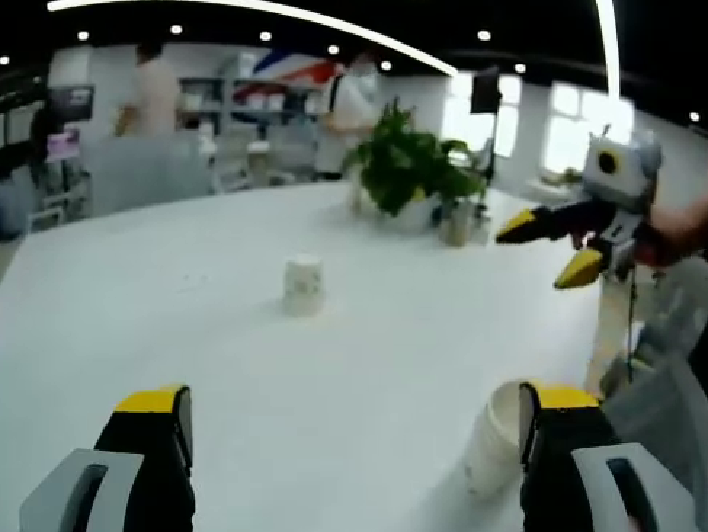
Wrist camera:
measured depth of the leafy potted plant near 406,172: 0.729 meters
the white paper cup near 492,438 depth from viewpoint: 0.177 meters
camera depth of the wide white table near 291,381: 0.334 meters
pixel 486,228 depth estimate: 0.813 meters
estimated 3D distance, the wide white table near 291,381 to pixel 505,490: 0.263 meters
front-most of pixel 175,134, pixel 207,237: pixel 207,237
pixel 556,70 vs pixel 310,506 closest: pixel 310,506
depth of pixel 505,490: 0.213 meters
